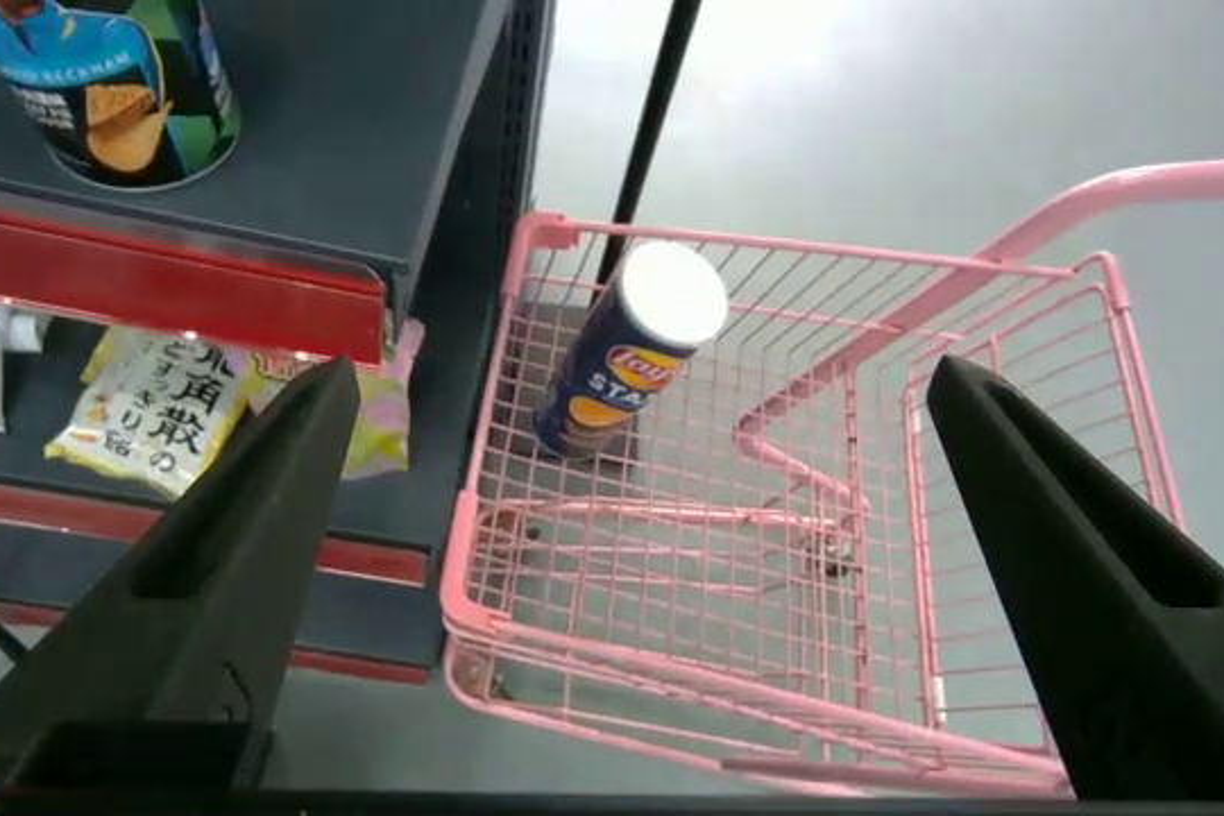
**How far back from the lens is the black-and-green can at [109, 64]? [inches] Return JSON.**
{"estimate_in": 8.8}

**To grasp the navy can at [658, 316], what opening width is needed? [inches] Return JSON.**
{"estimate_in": 2.5}

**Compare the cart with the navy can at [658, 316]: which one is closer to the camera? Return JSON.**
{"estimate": "navy can"}

